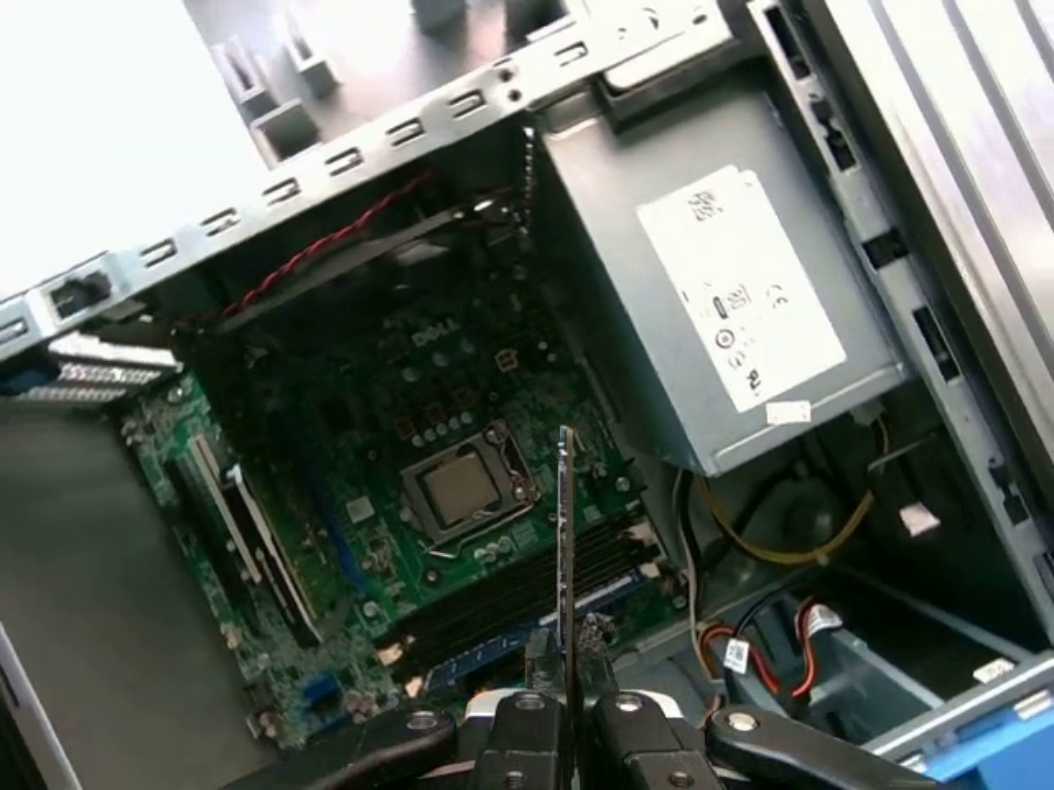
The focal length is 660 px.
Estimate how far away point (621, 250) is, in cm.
22.4
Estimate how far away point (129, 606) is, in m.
0.307
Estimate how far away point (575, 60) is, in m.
0.211
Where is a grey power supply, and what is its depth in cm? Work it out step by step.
Pixel: (741, 315)
Opposite edges: (641, 124), (789, 437)
Apparent size = sqrt((789 - 641)^2 + (437 - 124)^2) = 346 px
True size: about 11.9 cm
Distance from the camera = focal length * true size / apparent size = 660 * 11.9 / 346 = 22.7 cm
